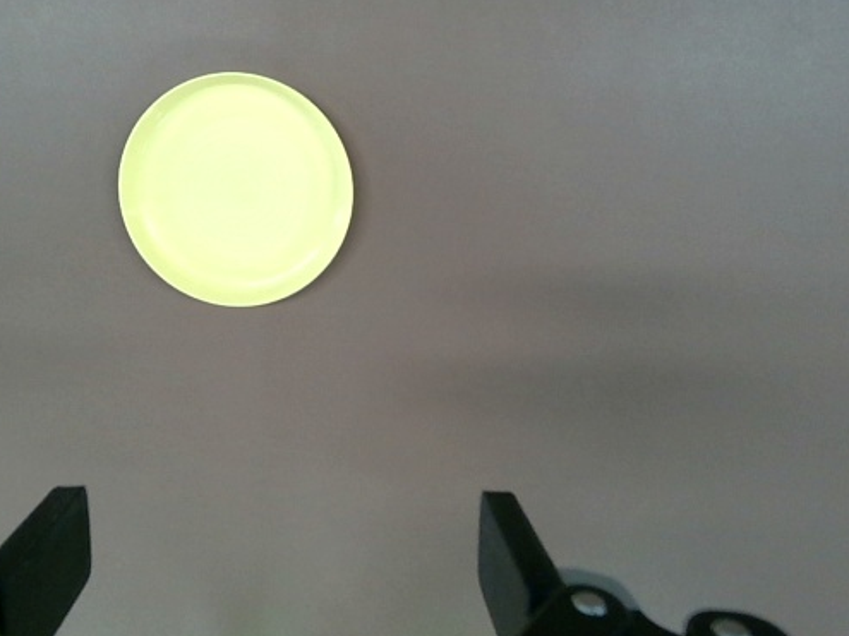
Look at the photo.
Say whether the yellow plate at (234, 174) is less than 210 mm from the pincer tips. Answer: No
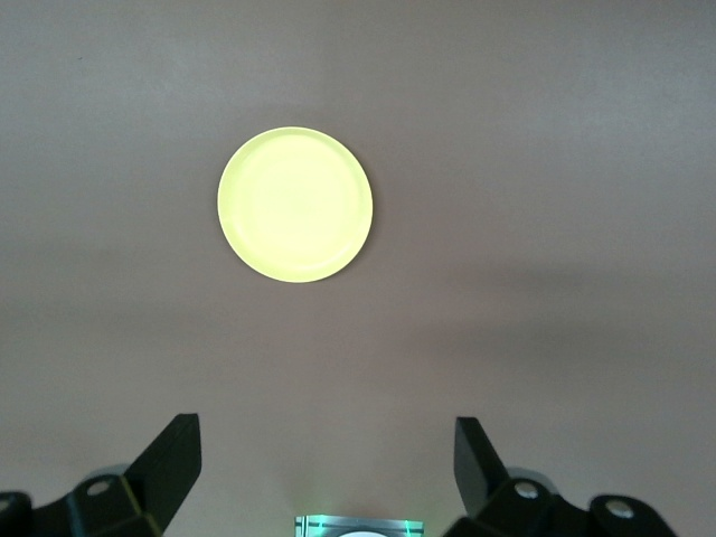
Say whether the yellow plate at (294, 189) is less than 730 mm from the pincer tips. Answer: Yes
